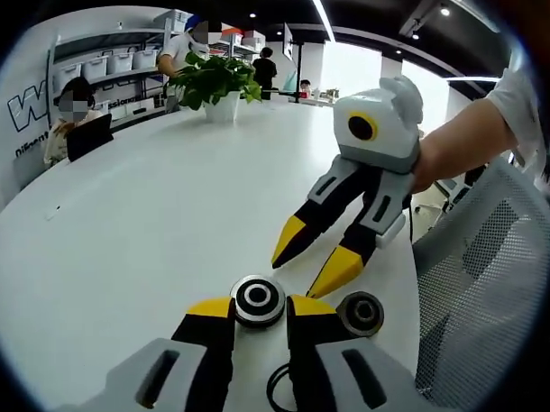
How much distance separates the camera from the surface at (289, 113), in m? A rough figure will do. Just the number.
0.99
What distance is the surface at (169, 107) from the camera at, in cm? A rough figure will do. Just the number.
114
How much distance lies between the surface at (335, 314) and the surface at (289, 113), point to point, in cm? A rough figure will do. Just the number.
108
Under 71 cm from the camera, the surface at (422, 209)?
No
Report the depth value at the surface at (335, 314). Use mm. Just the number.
83
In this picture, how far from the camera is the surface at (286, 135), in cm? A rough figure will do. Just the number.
56
